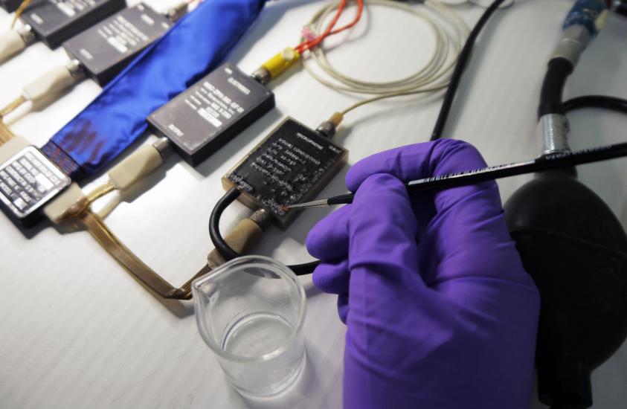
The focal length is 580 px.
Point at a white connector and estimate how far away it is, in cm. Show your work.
Pixel: (53, 84)
Opposite edges: (27, 100), (79, 66)
Size in pixels = sqrt((79 - 27)**2 + (100 - 66)**2) = 62 px
Physical size ~ 3.2 cm
Distance from the camera = focal length * physical size / size in pixels = 580 * 3.2 / 62 = 29.9 cm
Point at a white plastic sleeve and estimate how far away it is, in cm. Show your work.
Pixel: (135, 167)
Opposite edges: (111, 183), (158, 151)
Size in pixels = sqrt((158 - 111)**2 + (183 - 151)**2) = 57 px
Physical size ~ 2.6 cm
Distance from the camera = focal length * physical size / size in pixels = 580 * 2.6 / 57 = 26.5 cm
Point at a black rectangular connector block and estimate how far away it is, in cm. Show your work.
Pixel: (212, 112)
Opposite edges: (160, 134), (264, 85)
Size in pixels = sqrt((264 - 160)**2 + (134 - 85)**2) = 115 px
Physical size ~ 5.7 cm
Distance from the camera = focal length * physical size / size in pixels = 580 * 5.7 / 115 = 28.7 cm
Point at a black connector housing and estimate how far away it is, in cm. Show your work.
Pixel: (286, 169)
Opposite edges: (239, 198), (332, 143)
Size in pixels = sqrt((332 - 239)**2 + (198 - 143)**2) = 108 px
Physical size ~ 4.9 cm
Distance from the camera = focal length * physical size / size in pixels = 580 * 4.9 / 108 = 26.3 cm
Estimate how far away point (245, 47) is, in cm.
33.0
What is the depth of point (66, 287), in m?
0.245
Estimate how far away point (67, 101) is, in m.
0.300
